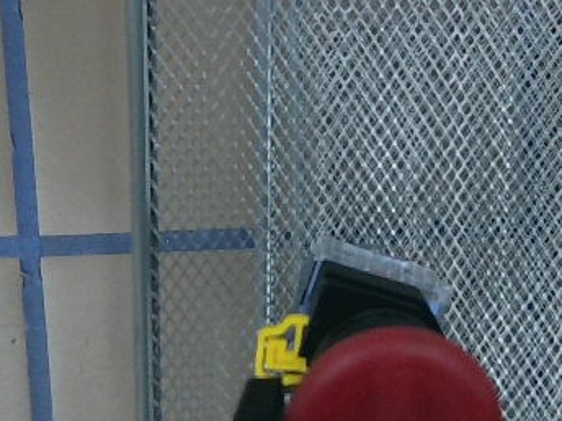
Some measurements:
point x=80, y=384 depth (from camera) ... 38.6 centimeters
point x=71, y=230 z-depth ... 37.1 centimeters
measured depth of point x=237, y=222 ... 36.3 centimeters
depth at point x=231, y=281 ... 36.9 centimeters
